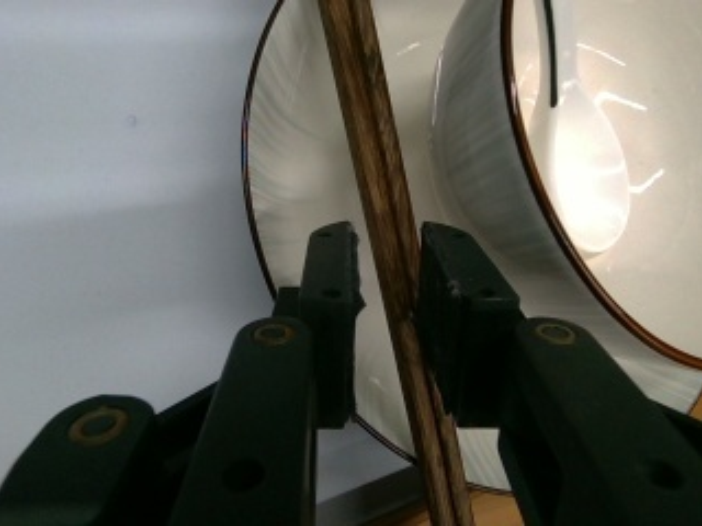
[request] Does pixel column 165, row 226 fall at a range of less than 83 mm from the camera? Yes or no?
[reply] No.
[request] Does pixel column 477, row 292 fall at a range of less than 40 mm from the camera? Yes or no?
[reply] No.
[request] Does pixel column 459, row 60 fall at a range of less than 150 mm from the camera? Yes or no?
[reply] Yes.
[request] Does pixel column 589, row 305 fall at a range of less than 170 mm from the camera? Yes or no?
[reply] Yes.
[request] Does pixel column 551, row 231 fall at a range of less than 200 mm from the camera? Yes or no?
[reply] Yes.
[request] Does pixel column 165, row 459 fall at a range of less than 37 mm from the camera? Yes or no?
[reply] No.
